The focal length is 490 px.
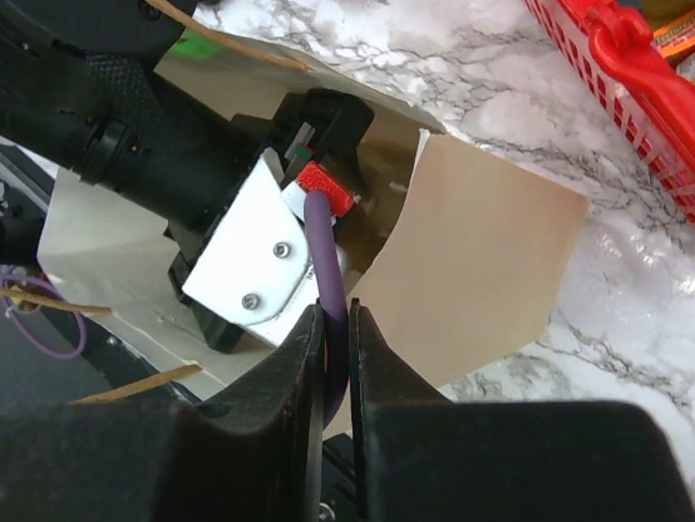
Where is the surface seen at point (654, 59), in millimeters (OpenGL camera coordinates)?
(113, 74, -175)

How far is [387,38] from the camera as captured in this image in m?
0.471

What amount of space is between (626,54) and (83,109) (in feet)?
0.658

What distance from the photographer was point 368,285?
0.545 ft

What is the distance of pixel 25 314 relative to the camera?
0.688m

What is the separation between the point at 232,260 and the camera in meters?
0.167

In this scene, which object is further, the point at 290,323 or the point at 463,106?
the point at 463,106

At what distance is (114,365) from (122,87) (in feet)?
1.784

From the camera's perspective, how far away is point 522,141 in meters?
0.419

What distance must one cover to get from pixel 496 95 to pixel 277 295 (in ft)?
1.129

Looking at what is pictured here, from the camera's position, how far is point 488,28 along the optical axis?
16.96 inches

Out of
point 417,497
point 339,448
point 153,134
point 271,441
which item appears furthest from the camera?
point 339,448

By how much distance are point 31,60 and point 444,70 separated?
0.368 meters

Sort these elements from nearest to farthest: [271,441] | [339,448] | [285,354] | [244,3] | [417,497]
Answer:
[417,497]
[271,441]
[285,354]
[339,448]
[244,3]

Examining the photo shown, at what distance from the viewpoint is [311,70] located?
8.26 inches

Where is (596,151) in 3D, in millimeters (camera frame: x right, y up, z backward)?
(205, 90, -395)

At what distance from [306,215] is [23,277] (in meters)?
0.590

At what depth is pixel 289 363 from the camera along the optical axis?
0.100 meters

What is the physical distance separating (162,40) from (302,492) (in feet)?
0.417

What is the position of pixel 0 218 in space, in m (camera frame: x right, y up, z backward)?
(-0.439, 0.053, -0.629)

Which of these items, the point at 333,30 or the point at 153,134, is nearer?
the point at 153,134

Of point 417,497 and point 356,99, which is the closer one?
point 417,497

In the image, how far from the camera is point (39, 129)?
0.189 meters
